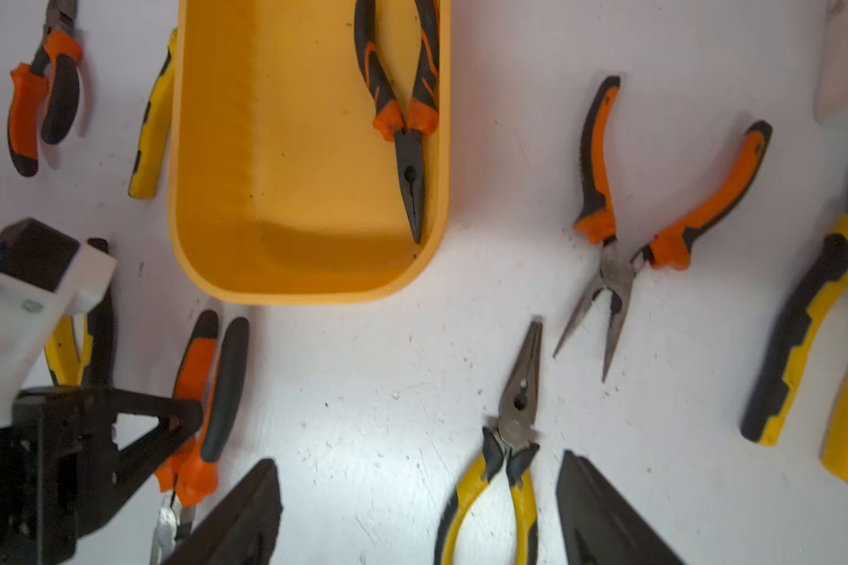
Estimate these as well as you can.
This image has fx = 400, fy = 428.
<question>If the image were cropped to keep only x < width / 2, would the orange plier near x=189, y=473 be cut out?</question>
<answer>No</answer>
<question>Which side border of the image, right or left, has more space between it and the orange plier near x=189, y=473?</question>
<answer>Right</answer>
